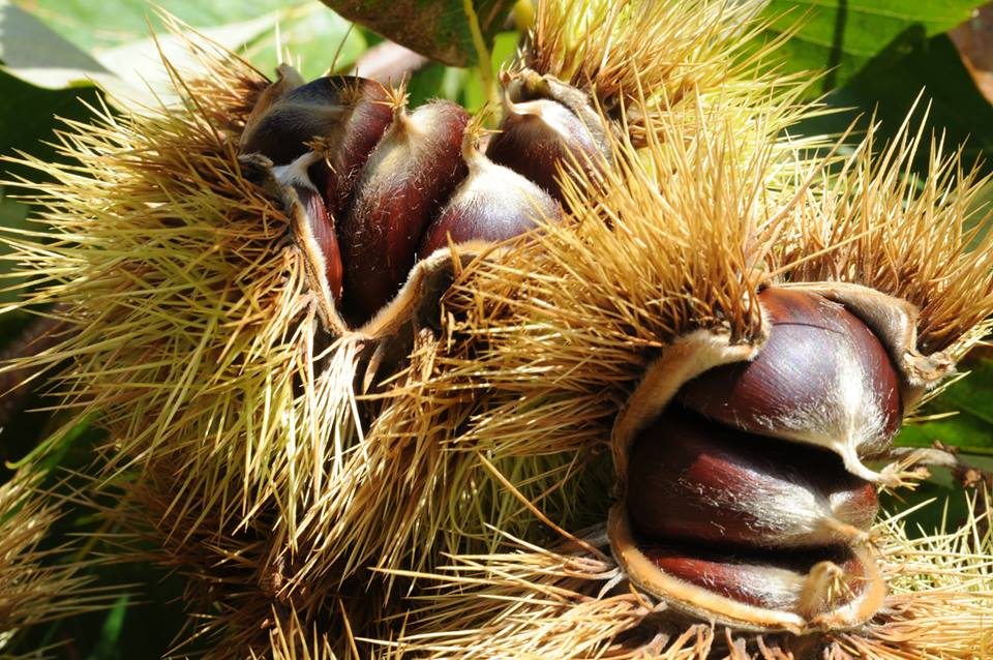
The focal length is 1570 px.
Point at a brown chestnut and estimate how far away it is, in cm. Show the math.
Pixel: (741, 488)
Opposite edges: (629, 468), (875, 511)
Size in pixels = √((875 - 629)² + (511 - 468)²) = 250 px
Actual size ≈ 2.7 cm
Distance from the camera = focal length × actual size / size in pixels = 1570 × 2.7 / 250 = 17.0 cm
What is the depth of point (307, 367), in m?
0.181
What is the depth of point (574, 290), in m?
0.171
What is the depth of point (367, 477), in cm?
18.0
